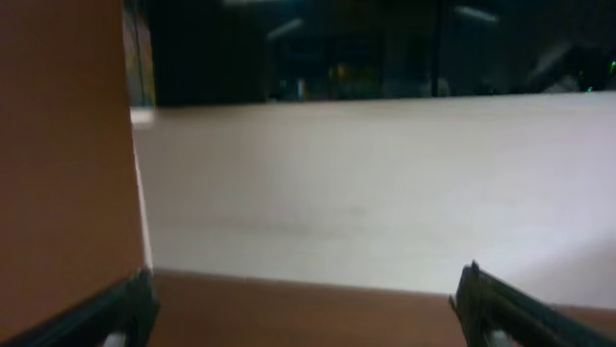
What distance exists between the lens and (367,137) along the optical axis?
0.615m

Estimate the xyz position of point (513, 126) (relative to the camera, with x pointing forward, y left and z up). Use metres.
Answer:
(0.558, -0.371, 0.086)

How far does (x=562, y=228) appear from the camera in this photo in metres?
0.567

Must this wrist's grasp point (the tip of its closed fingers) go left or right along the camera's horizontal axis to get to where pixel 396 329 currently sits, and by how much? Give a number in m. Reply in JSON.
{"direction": "right", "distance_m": 0.154}

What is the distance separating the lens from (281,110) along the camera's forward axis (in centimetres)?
64.7

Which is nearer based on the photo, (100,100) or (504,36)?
(100,100)

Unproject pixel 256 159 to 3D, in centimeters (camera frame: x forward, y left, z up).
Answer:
(67.4, 11.0, 3.3)

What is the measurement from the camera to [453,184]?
1.951 feet

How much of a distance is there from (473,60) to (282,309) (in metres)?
0.693

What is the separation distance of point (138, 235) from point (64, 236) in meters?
0.194

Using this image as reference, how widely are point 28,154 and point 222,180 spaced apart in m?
0.332

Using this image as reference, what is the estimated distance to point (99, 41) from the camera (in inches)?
23.91

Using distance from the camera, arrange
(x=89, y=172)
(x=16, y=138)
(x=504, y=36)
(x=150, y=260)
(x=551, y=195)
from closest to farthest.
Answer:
(x=16, y=138) < (x=551, y=195) < (x=89, y=172) < (x=504, y=36) < (x=150, y=260)

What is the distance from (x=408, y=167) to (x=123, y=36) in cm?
67.3

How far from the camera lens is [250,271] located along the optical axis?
721 mm

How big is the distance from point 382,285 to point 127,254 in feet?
1.907

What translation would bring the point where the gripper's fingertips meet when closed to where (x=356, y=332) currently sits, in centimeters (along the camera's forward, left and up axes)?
(43.7, -8.5, -23.5)

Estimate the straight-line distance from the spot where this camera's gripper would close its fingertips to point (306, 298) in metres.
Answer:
0.585

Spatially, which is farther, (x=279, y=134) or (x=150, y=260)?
(x=150, y=260)

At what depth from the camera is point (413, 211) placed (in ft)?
2.032

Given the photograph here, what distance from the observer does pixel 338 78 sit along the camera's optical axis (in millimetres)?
785

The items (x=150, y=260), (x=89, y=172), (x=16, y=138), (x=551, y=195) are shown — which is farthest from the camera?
(x=150, y=260)

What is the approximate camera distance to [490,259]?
602 millimetres

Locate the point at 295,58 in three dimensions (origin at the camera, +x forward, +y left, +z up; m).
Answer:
(0.796, 0.032, 0.296)

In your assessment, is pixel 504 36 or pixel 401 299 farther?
pixel 504 36

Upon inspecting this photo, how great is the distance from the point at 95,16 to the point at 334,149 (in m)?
0.529

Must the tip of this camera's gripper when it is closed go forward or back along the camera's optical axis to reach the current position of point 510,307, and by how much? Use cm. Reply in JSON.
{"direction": "back", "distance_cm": 2.5}
